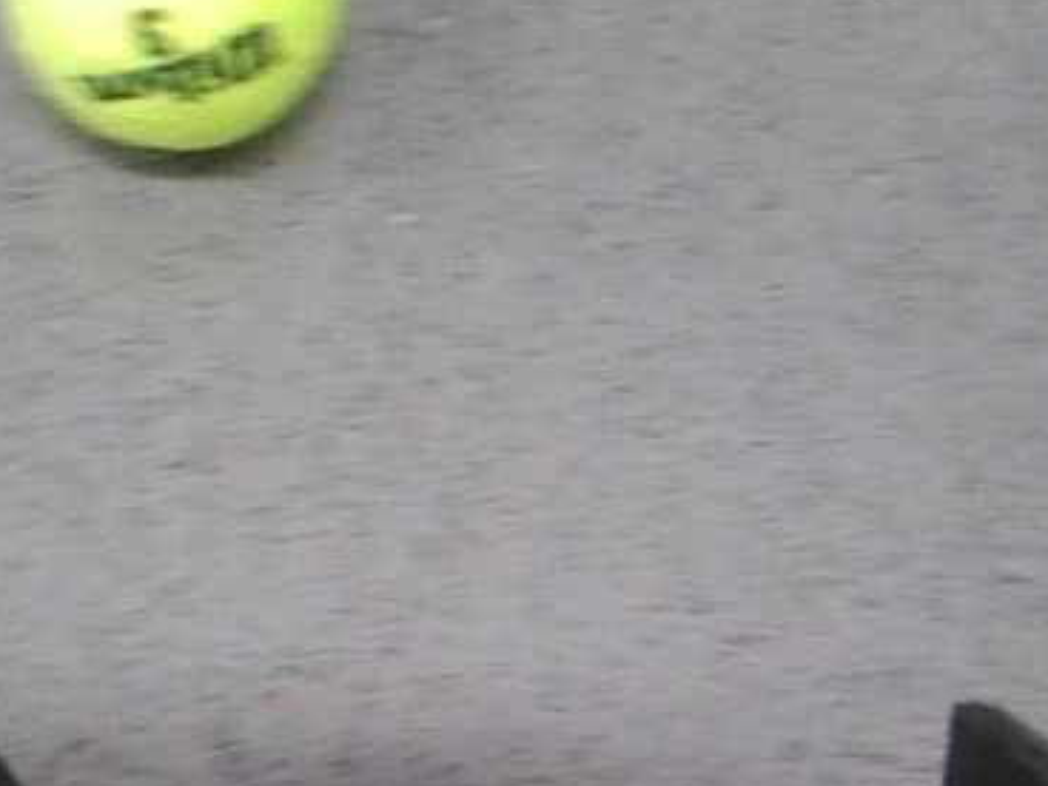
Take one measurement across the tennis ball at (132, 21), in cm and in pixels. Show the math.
Real size ≈ 6.9 cm
Edge pixels: (1, 21), (340, 21)
Size in pixels = 340 − 1 = 339 px
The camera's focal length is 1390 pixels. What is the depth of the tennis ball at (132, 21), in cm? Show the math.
Depth = focal length × real size ÷ size in pixels = 1390 × 6.9 ÷ 339 = 28.3 cm
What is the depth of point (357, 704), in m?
0.271
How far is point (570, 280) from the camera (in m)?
0.323
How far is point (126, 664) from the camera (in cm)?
26.6
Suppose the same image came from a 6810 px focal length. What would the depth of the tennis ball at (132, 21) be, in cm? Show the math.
Depth = focal length × real size ÷ size in pixels = 6810 × 6.9 ÷ 339 = 138.6 cm
